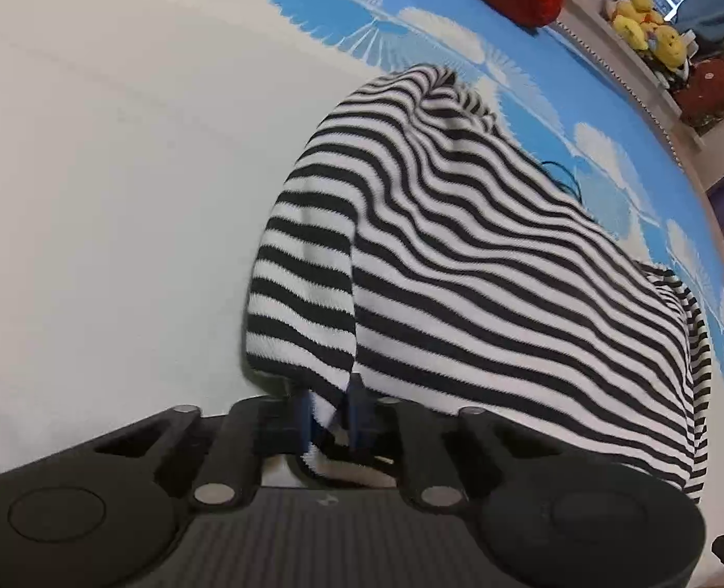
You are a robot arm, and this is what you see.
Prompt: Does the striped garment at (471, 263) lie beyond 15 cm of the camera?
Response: yes

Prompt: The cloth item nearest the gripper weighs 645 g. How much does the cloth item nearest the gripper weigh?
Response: It weighs 645 g.

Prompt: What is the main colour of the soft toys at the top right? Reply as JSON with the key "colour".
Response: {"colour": "yellow"}

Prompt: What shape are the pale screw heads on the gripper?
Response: Round, like small discs.

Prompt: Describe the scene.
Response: A black-and-white striped garment lies on a pale surface, with its near edge at a dark gripper. Behind it is a blue area printed with white cloud-like shapes. Some yellow soft toys and red items are at the top right.

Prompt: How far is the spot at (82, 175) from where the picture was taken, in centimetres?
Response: 15 cm

